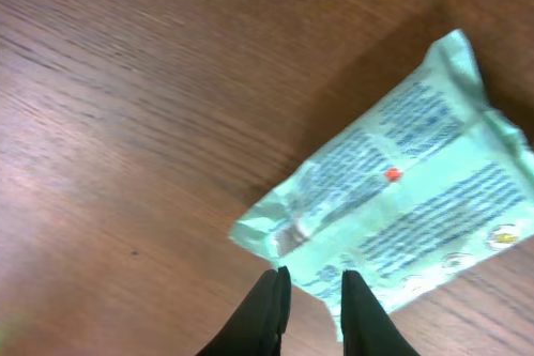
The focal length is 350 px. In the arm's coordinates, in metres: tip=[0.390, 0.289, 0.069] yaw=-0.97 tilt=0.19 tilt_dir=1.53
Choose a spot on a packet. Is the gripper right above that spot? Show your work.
Packet: at (425, 189)
Spot straight below the gripper: (327, 207)
Error right in the picture ≈ 0.038 m
Error up in the picture ≈ 0.013 m
Picture right, in the arm's axes = (cos(yaw), sin(yaw)) = (cos(-0.97), sin(-0.97)) = (0.565, -0.825)
Picture up, in the arm's axes = (-sin(yaw), cos(yaw)) = (0.825, 0.565)
Move = error right * picture right + error up * picture up = 0.038 * (0.565, -0.825) + 0.013 * (0.825, 0.565) = (0.032, -0.024) m
Target = tip + move = (0.390, 0.289) + (0.032, -0.024) = (0.422, 0.265) m
Distance to move = sqrt(0.032^2 + (-0.024)^2) = 0.040 m
Lined up (within 0.02 m)? 0.040 >= 0.02, so no
